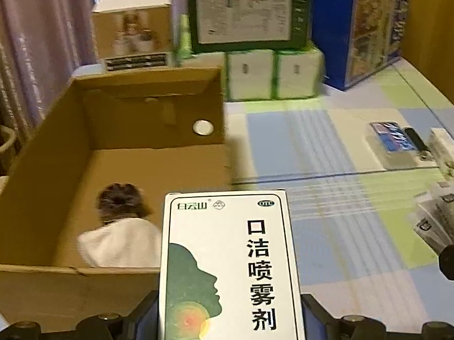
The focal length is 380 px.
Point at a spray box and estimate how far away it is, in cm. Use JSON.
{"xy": [232, 332], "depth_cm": 13.2}
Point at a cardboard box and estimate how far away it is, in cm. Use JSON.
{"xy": [115, 127], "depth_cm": 54.4}
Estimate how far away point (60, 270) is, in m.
0.247
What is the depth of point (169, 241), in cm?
15.4
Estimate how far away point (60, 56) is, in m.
1.539
